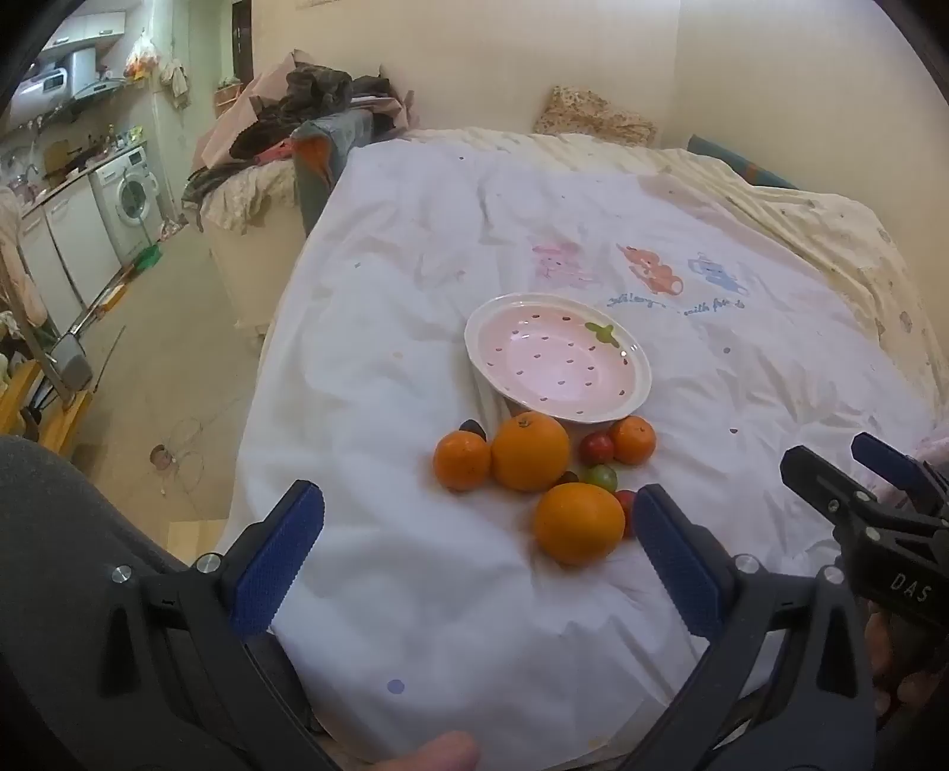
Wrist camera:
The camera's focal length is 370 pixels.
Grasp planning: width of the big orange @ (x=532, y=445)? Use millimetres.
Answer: Somewhere near 59 mm.
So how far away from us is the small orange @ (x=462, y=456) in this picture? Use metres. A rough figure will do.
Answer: About 0.25 m.
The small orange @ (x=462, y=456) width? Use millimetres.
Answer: I'd say 41 mm.
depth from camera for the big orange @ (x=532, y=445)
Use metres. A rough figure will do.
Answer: Roughly 0.26 m from the viewpoint.
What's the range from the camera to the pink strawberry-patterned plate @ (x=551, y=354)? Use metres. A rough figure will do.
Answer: That's 0.40 m.
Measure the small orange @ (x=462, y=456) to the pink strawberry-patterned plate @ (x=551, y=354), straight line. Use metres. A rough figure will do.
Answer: Just about 0.19 m.
